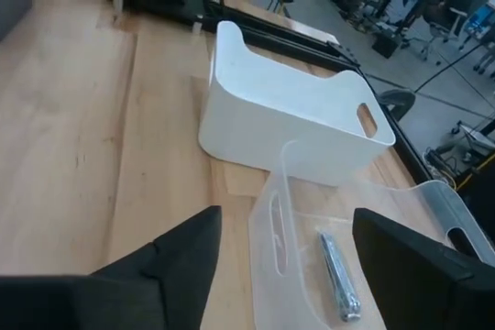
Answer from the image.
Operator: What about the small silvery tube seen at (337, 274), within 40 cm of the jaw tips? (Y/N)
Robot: Y.
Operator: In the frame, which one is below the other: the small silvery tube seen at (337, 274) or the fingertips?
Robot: The small silvery tube seen at (337, 274).
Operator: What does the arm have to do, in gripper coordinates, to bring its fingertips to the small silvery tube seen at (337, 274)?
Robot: 5.1 cm to the right / 12.1 cm down / 11.1 cm forward.
